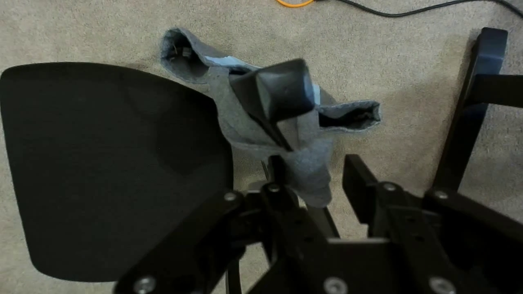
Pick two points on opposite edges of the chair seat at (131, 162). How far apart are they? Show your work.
Actual size ≈ 42.3 cm
Edge pixels: (13, 181), (230, 147)
Size in pixels = √((230 - 13)² + (181 - 147)²) = 220 px
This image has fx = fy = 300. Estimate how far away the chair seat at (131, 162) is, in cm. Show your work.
Distance = focal length · actual size / size in pixels = 300 · 42.3 / 220 = 57.7 cm
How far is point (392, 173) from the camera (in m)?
1.072
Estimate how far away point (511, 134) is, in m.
1.030
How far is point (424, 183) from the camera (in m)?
1.079
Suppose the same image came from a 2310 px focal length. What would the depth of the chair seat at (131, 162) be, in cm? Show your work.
Distance = focal length · actual size / size in pixels = 2310 · 42.3 / 220 = 444.1 cm
